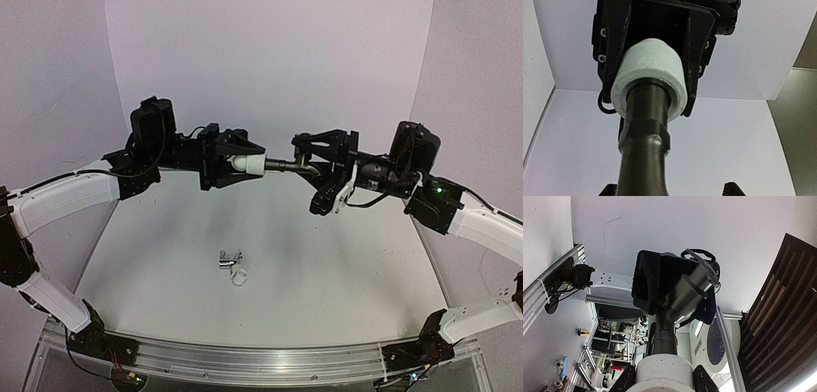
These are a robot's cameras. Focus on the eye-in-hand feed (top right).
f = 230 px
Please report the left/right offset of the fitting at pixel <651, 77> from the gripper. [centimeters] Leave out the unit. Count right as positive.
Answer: -1.2
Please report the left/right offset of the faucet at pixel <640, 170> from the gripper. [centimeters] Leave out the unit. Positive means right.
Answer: -1.2
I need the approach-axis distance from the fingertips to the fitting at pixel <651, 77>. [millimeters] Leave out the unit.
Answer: 32
